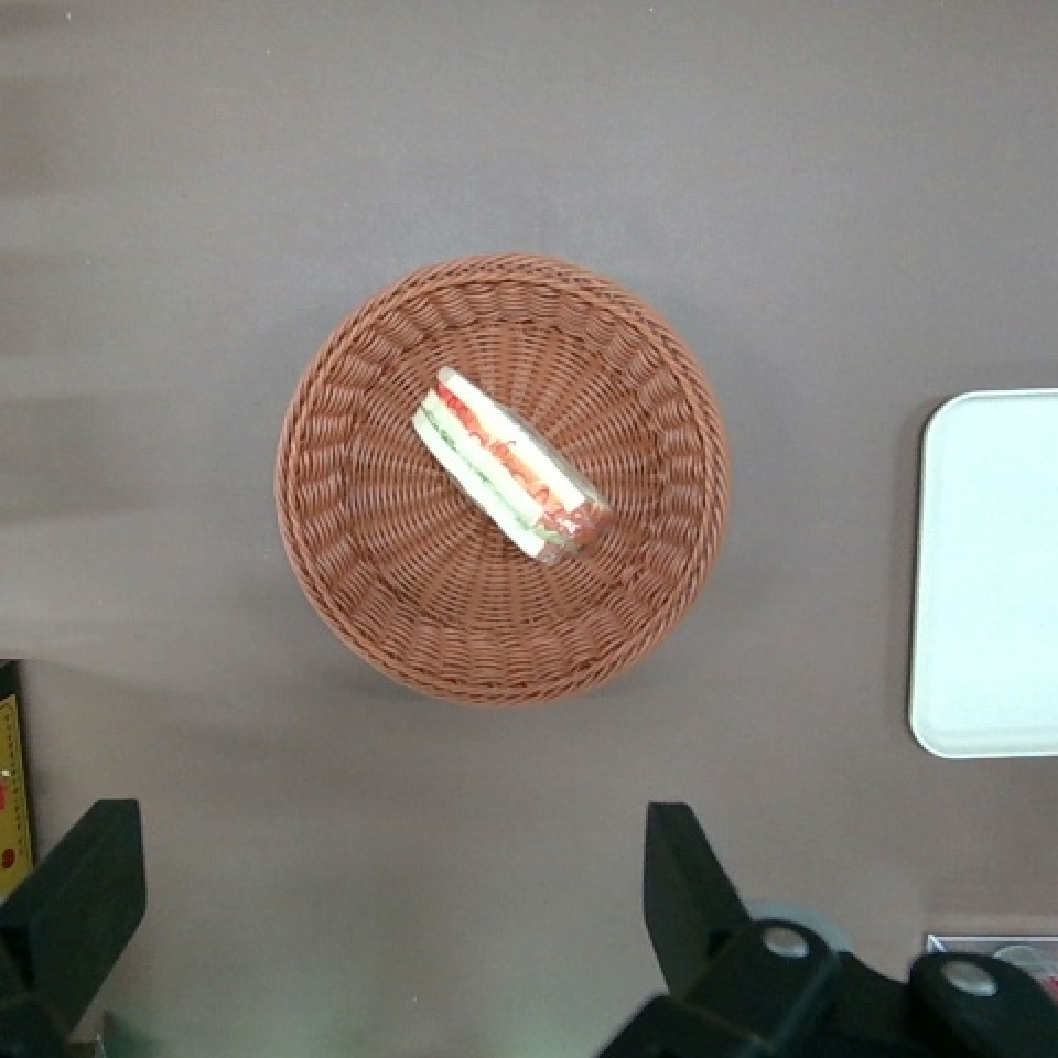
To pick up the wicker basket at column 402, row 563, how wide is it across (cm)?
29.0 cm

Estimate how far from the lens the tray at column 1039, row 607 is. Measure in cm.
60.9 cm

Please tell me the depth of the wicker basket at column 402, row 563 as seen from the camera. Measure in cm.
60.9 cm

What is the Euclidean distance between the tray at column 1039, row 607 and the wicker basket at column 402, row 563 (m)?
0.457 m

